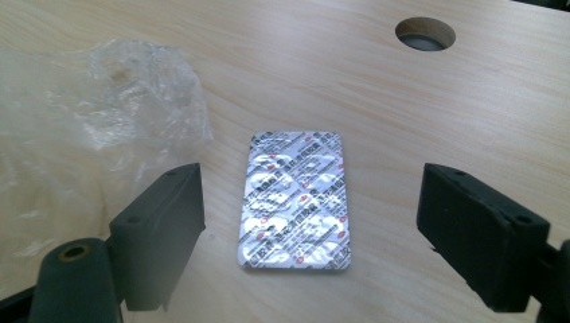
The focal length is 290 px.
In comparison with the plastic bag located at x=105, y=124, is the silver blister pack positioned left or right in the photo? Right.
Is the silver blister pack thinner than 4 cm in width? Reply YES or NO. NO.
In the picture, does the path from the plastic bag located at x=105, y=124 to the silver blister pack go down or up? Down.
